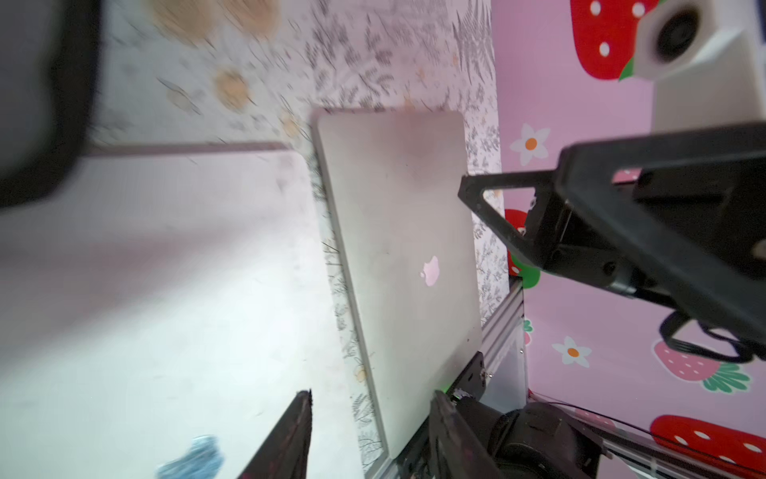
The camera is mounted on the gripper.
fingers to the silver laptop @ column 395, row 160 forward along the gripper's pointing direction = 20 centimetres.
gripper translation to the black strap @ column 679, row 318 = Right: 12 centimetres, then up: 2 centimetres, then forward: 2 centimetres.
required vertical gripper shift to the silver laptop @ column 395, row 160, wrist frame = Up: 4 centimetres.
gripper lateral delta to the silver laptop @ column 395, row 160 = Right: 2 centimetres.
